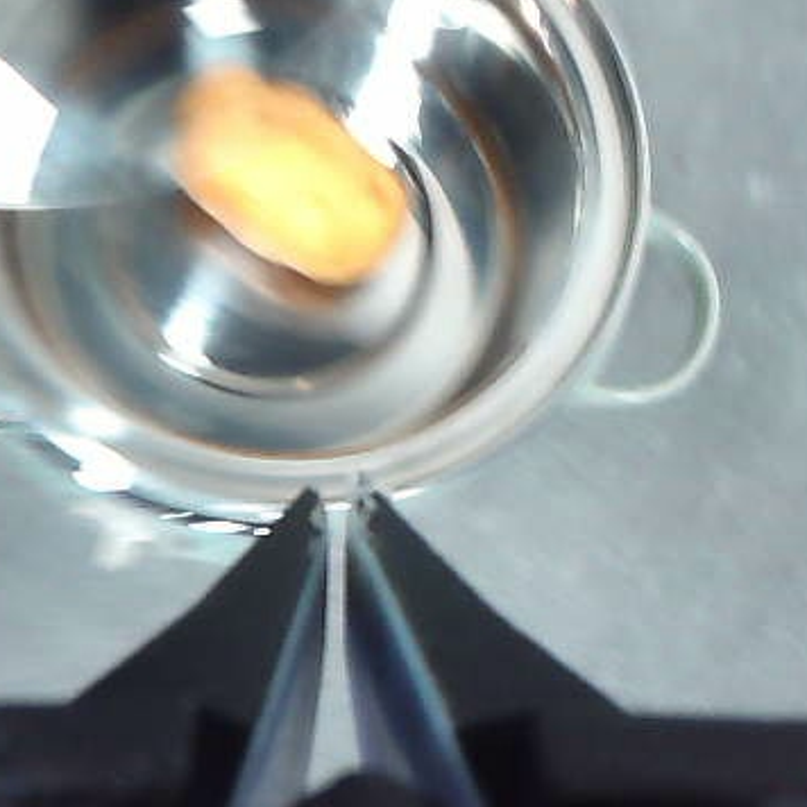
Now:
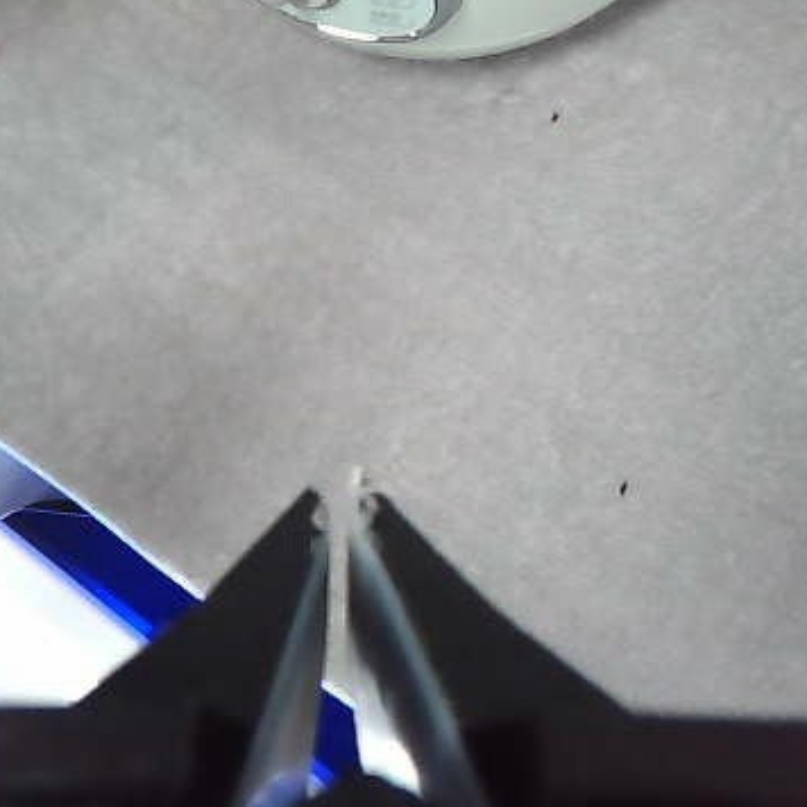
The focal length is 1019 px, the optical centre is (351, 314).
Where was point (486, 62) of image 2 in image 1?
hidden
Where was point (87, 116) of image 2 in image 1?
out of view
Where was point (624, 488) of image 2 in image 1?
out of view
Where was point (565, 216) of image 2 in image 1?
hidden
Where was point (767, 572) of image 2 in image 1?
out of view
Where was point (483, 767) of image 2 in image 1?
on the gripper
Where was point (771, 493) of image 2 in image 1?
out of view
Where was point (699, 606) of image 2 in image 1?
out of view
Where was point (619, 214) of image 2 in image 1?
hidden
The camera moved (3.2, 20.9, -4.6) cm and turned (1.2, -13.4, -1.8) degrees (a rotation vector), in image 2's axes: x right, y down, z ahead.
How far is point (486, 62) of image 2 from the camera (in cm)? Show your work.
Match in image 1: hidden, so can't triangulate
Estimated depth ≈ 47.1 cm
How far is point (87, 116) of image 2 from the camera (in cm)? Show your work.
Match in image 1: out of view, so can't triangulate
Estimated depth ≈ 47.7 cm
